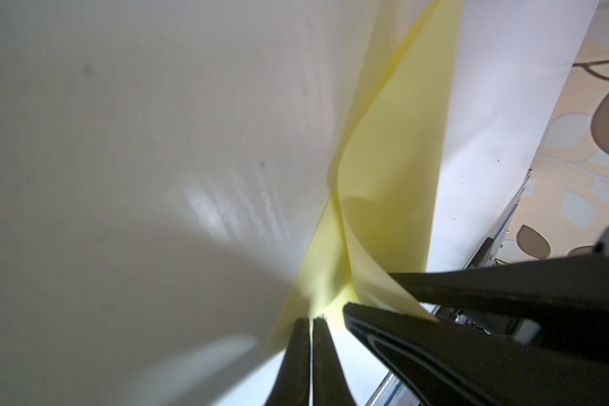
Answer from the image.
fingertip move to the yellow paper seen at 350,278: Right 18 mm; up 9 mm; forward 18 mm
